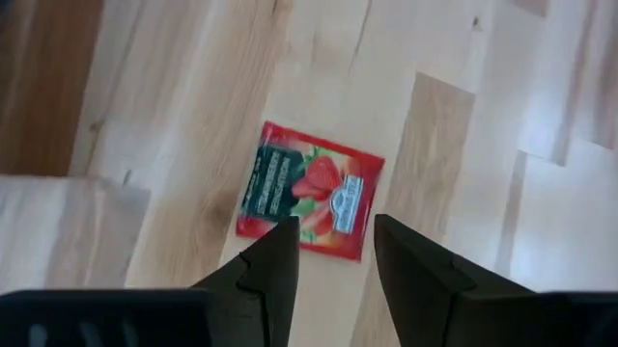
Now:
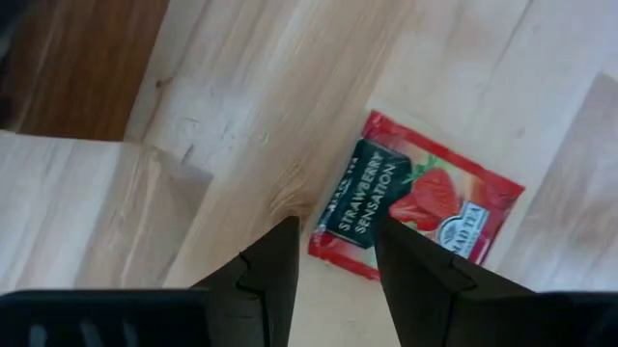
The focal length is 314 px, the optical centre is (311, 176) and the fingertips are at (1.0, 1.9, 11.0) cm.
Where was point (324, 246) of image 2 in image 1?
[247, 227]
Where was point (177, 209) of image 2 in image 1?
[124, 221]
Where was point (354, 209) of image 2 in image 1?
[266, 195]
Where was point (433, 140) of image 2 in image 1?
[314, 136]
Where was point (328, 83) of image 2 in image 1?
[229, 107]
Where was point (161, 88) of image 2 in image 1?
[95, 130]
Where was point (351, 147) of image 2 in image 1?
[255, 151]
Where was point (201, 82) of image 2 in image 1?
[128, 120]
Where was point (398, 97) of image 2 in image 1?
[283, 109]
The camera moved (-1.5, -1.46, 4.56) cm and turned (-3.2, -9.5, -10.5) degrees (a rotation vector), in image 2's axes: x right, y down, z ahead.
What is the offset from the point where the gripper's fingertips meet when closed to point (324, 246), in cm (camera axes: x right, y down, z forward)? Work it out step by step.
In image 1: (247, 227)
Lens distortion: small
With the camera's turn undone = (247, 227) rotated by (3.2, 9.5, 10.5) degrees = (294, 201)
Parallax in y = 201 - 246 = -45 px
Pixels from centre = 201 - 176 = 25 px
Depth = (focal length · move down - pixels from centre · move ahead) / parallax = (314 · (-1.46) - 25 · 4.56) / (-45) = (-458.44 - 114) / (-45) = -572.44 / (-45) = 12.7 cm
Right of the camera = (x - centre x) · depth / focal length = (324 - 311) · 12.7 / 314 = 0.5 cm
Down from the camera = (y - centre y) · depth / focal length = (246 - 176) · 12.7 / 314 = 2.8 cm
From the fingertips = (right, down, depth) - fingertips = (0.5, 2.8, 12.7) - (1.0, 1.9, 11.0) = (-0.5, 0.9, 1.7) cm
Between the fingers? maybe
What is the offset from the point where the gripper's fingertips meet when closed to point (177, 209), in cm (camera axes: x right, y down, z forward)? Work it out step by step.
In image 1: (124, 221)
Lens distortion: small
With the camera's turn undone = (124, 221) rotated by (3.2, 9.5, 10.5) degrees = (186, 173)
Parallax in y = 173 - 209 = -36 px
Pixels from centre = 173 - 176 = -3 px
Depth = (focal length · move down - pixels from centre · move ahead) / parallax = (314 · (-1.46) - (-3) · 4.56) / (-36) = (-458.44 - (-13.68)) / (-36) = -444.76 / (-36) = 12.4 cm
Right of the camera = (x - centre x) · depth / focal length = (177 - 311) · 12.4 / 314 = -5.3 cm
Down from the camera = (y - centre y) · depth / focal length = (209 - 176) · 12.4 / 314 = 1.3 cm
From the fingertips = (right, down, depth) - fingertips = (-5.3, 1.3, 12.4) - (1.0, 1.9, 11.0) = (-6.3, -0.6, 1.4) cm
Between the fingers? no
